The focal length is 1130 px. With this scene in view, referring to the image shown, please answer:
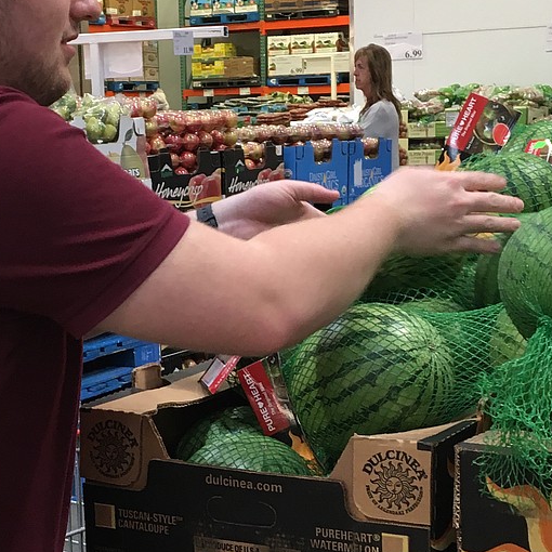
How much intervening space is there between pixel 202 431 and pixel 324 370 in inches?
8.4

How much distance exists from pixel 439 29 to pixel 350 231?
7508 millimetres

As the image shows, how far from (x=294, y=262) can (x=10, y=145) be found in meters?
0.32

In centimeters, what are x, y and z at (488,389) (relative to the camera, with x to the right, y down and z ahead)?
(23, 13, 127)

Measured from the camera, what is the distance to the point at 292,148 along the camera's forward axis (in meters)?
5.49

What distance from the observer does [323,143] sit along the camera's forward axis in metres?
5.92

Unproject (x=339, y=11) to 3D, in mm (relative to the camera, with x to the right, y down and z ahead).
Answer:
(543, -2317, 10226)

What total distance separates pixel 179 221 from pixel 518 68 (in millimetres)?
7532

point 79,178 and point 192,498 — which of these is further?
point 192,498

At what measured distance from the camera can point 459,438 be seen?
1285mm

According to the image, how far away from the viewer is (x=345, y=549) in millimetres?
1263

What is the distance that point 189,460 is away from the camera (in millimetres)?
1483

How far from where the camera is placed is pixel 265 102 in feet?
29.0

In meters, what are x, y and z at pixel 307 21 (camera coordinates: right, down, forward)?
(0.27, -2.24, 10.24)

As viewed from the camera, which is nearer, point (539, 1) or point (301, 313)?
point (301, 313)

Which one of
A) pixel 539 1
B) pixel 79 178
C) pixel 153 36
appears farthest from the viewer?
pixel 539 1

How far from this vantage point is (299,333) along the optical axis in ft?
3.94

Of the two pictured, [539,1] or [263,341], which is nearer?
[263,341]

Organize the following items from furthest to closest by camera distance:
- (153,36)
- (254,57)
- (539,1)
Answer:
(254,57), (539,1), (153,36)

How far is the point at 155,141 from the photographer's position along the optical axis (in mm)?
5056

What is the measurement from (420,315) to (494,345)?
0.35ft

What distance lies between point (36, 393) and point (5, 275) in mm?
186

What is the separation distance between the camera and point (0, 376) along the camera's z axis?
3.88 ft
